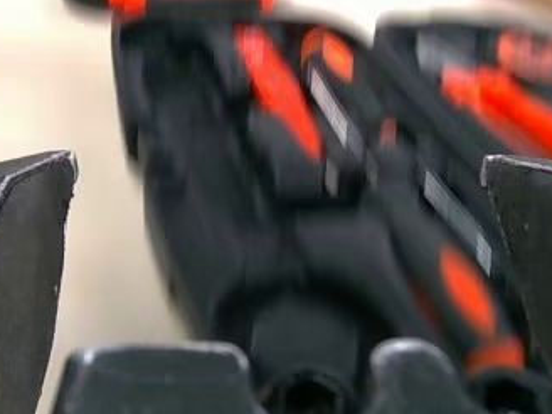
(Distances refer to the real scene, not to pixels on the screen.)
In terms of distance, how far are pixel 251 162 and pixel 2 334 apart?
0.683ft

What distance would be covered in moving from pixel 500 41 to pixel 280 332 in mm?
270

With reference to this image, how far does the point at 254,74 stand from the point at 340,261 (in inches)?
4.82

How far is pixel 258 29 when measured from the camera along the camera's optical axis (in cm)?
35.4

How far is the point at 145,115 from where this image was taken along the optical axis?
26.9cm

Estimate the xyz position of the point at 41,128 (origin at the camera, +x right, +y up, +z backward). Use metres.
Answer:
(-0.104, 0.035, -0.287)

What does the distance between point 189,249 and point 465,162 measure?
13.2 centimetres

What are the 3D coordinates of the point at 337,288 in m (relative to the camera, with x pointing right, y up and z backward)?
(0.020, -0.027, -0.225)

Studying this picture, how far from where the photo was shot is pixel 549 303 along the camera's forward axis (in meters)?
0.088

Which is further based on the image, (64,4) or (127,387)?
(64,4)

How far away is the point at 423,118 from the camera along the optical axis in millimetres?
308

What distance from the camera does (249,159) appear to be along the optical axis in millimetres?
274

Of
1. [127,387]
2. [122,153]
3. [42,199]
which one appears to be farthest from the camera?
[122,153]

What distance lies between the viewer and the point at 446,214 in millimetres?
267

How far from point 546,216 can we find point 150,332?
0.508ft

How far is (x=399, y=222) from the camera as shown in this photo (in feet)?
0.814

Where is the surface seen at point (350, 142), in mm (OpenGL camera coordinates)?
(32, 29, -290)

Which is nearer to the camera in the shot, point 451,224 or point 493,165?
point 493,165

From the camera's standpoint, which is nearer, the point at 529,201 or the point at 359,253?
the point at 529,201

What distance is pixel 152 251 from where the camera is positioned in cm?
23.9

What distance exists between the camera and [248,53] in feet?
1.084

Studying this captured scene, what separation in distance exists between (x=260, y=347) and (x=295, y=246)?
0.046m

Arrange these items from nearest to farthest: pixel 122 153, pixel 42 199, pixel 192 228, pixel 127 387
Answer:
pixel 127 387, pixel 42 199, pixel 192 228, pixel 122 153
